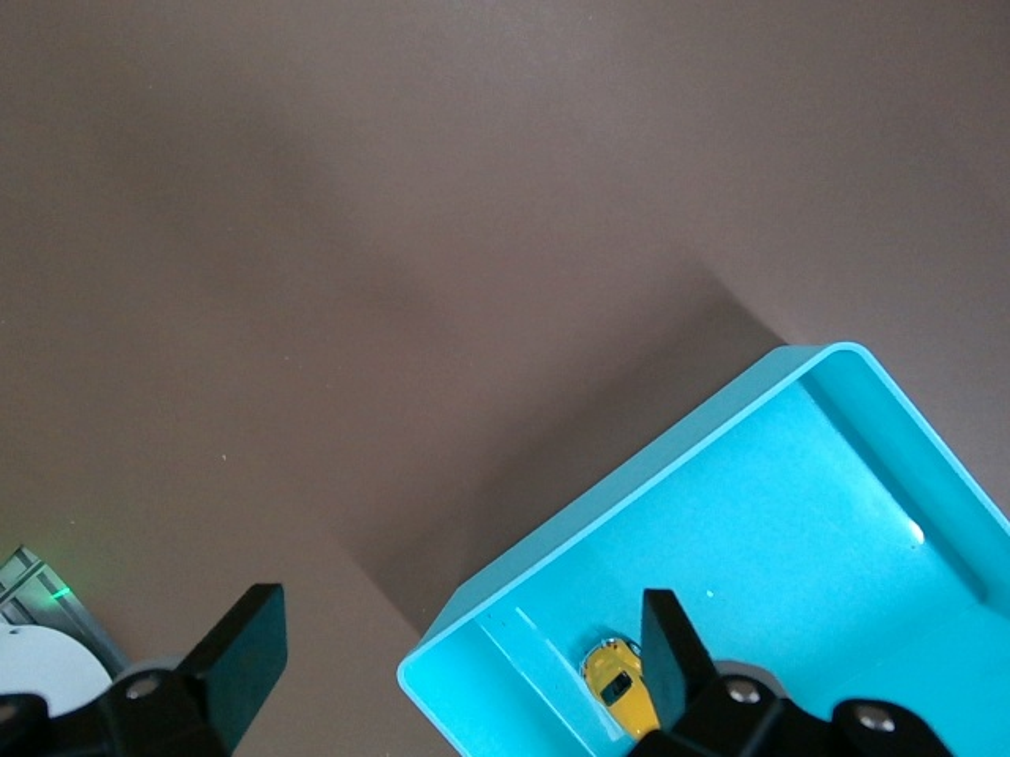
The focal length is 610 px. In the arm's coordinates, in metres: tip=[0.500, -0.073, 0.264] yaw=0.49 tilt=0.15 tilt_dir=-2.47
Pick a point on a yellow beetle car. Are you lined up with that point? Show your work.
Yellow beetle car: at (611, 669)
Going straight down, the gripper lands at: (547, 411)
Offset right in the image ≈ 0.045 m
Offset up in the image ≈ -0.181 m
Image right, in the arm's axes = (cos(yaw), sin(yaw)) = (cos(0.49), sin(0.49)) = (0.882, 0.471)
Image up, in the arm's axes = (-sin(yaw), cos(yaw)) = (-0.471, 0.882)
Move = offset right × image right + offset up × image up = 0.045 × (0.882, 0.471) + (-0.181) × (-0.471, 0.882) = (0.125, -0.138) m
Goal = tip + move = (0.500, -0.073) + (0.125, -0.138) = (0.625, -0.211) m
Distance to move = √(0.125² + (-0.138)²) = 0.186 m
Lined up (within 0.02 m)? 0.186 ≥ 0.02, so no
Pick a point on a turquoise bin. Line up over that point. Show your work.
Turquoise bin: at (829, 548)
Going straight down, the gripper lands at: (547, 411)
Offset right in the image ≈ 0.191 m
Offset up in the image ≈ -0.093 m
Image right, in the arm's axes = (cos(yaw), sin(yaw)) = (cos(0.49), sin(0.49)) = (0.882, 0.471)
Image up, in the arm's axes = (-sin(yaw), cos(yaw)) = (-0.471, 0.882)
Move = offset right × image right + offset up × image up = 0.191 × (0.882, 0.471) + (-0.093) × (-0.471, 0.882) = (0.212, 0.008) m
Goal = tip + move = (0.500, -0.073) + (0.212, 0.008) = (0.712, -0.065) m
Distance to move = √(0.212² + 0.008²) = 0.212 m
Lined up to begin with (within 0.02 m)? 0.212 ≥ 0.02, so no
